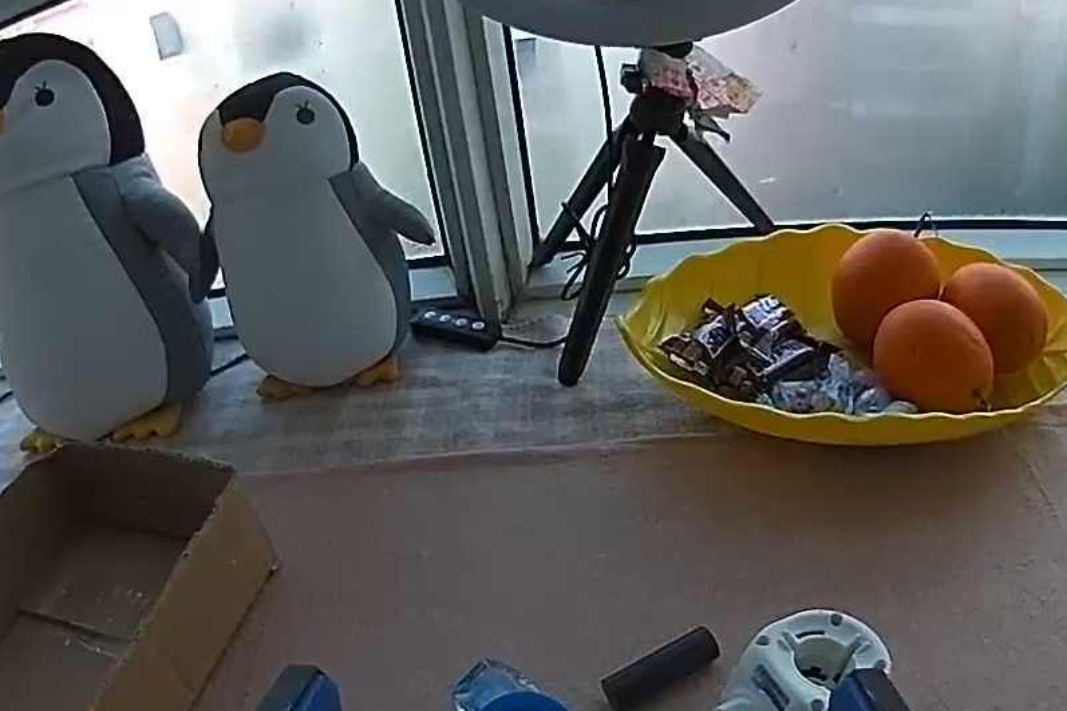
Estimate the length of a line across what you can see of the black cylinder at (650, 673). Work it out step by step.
Actual size: about 5.4 cm
Edge pixels: (607, 701), (713, 635)
Size in pixels = sqrt((713 - 607)^2 + (701 - 635)^2) = 125 px
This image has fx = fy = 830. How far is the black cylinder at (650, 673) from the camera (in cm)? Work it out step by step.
Depth = focal length * actual size / size in pixels = 830 * 5.4 / 125 = 35.9 cm
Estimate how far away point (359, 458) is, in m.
0.50
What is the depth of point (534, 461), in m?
0.48
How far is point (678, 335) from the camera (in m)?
0.52
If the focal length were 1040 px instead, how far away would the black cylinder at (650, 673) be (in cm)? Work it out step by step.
Depth = focal length * actual size / size in pixels = 1040 * 5.4 / 125 = 44.9 cm
